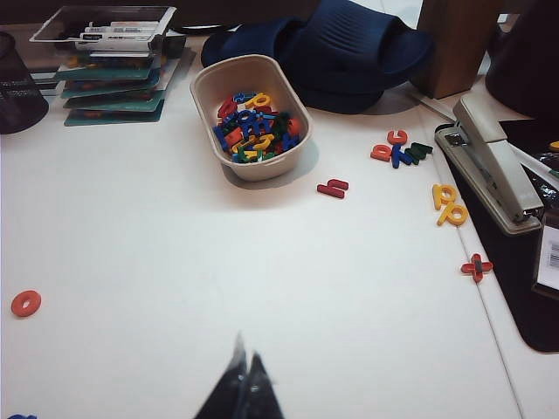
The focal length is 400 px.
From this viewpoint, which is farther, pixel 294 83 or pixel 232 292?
pixel 294 83

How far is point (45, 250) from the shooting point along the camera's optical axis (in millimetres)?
410

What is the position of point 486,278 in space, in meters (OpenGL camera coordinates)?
(0.186, -0.065, -0.368)

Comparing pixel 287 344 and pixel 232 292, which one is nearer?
pixel 287 344

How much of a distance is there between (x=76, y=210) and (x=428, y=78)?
465mm

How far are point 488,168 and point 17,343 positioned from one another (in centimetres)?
47.8

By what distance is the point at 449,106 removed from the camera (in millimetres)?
524

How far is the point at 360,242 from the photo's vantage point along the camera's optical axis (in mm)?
400

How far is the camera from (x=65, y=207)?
17.58 inches

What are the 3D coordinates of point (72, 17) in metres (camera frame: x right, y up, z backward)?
(-0.306, 0.274, -0.573)

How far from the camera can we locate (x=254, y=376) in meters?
0.086

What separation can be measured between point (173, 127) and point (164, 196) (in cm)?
12.6

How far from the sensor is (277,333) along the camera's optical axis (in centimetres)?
34.2

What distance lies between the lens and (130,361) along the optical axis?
0.332 m

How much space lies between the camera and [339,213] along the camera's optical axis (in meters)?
0.424

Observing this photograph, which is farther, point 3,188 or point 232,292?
point 3,188

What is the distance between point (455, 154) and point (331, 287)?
223 millimetres

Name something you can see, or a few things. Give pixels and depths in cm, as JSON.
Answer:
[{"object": "stapler", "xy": [493, 167], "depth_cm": 40.4}]
